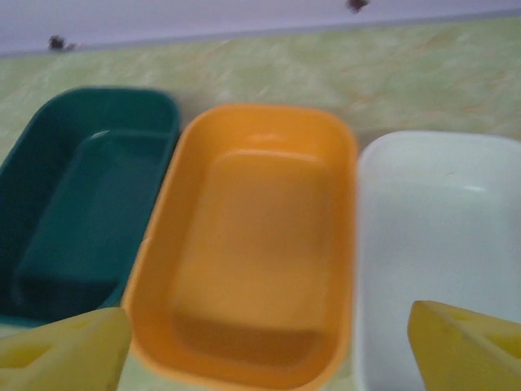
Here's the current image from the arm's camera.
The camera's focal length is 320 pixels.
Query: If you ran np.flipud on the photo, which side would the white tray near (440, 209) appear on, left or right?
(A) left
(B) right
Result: B
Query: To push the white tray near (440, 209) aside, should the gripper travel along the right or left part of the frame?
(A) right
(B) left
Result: A
